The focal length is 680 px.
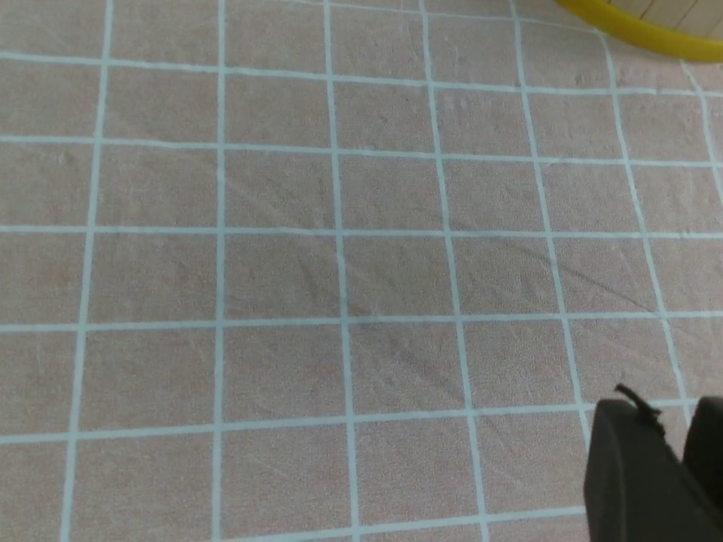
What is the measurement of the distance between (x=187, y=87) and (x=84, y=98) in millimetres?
42

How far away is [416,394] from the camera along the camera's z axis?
0.27 metres

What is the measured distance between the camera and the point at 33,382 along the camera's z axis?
0.25 metres

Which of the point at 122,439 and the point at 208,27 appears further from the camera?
the point at 208,27

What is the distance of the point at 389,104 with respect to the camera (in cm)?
31.9

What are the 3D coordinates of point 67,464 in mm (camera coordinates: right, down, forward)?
(-100, 66, 239)

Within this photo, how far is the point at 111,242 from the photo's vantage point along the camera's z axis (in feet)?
0.89

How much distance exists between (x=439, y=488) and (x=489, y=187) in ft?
0.45

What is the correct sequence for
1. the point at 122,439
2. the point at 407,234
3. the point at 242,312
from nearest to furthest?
the point at 122,439
the point at 242,312
the point at 407,234

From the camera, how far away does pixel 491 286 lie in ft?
0.95

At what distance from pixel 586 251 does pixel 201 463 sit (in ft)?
0.61

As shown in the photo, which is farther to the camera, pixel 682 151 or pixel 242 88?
pixel 682 151

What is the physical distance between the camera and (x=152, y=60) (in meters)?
0.31

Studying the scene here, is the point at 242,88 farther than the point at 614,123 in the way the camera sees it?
No

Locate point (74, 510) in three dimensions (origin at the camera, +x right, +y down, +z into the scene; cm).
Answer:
(-9.6, 8.0, 23.3)

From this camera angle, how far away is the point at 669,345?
293 mm

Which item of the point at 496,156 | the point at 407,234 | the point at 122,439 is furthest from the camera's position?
the point at 496,156

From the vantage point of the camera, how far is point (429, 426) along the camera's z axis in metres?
0.26

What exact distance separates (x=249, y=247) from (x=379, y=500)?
112mm

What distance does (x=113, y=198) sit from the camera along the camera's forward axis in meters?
0.28

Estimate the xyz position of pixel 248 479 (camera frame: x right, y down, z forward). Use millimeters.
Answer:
(-40, 75, 245)

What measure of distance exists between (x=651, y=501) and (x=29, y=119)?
0.917ft

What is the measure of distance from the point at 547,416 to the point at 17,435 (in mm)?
195
